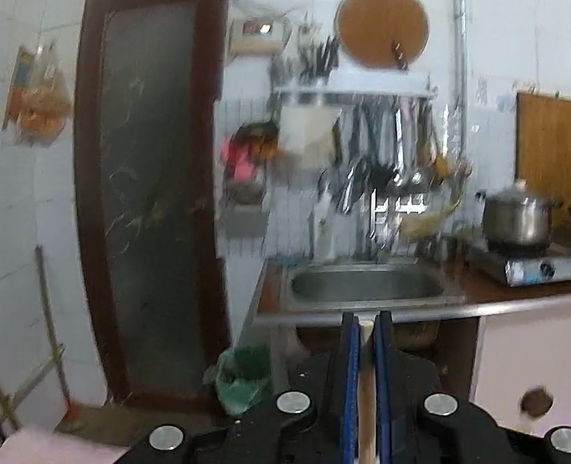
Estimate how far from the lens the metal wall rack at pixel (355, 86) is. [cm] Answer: ~139.6 cm
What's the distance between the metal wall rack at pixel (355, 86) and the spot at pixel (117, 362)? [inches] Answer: ~61.8 in
